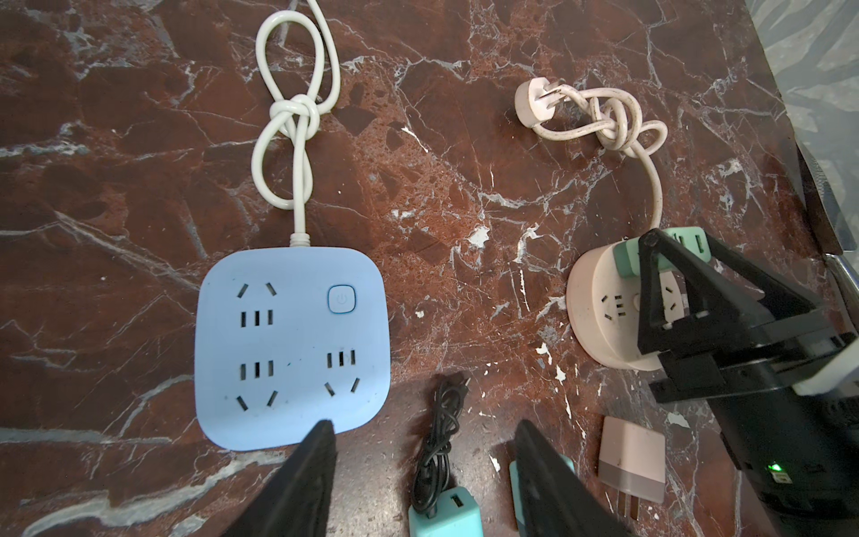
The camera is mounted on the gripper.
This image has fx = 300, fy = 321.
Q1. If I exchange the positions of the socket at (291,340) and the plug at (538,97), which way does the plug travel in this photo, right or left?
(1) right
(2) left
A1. 2

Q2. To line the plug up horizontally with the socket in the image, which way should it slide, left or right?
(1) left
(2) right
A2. 1

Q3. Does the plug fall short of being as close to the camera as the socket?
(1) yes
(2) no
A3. 1

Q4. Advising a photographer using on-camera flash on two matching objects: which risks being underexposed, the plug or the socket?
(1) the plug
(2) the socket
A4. 1

